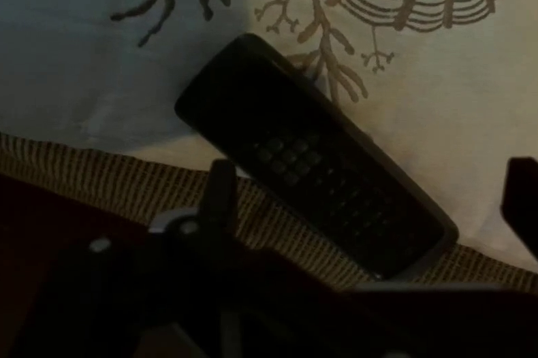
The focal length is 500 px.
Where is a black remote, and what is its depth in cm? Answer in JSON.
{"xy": [256, 108], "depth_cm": 22.8}
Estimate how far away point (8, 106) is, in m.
0.227
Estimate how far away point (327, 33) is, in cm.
24.1
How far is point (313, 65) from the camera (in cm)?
24.0
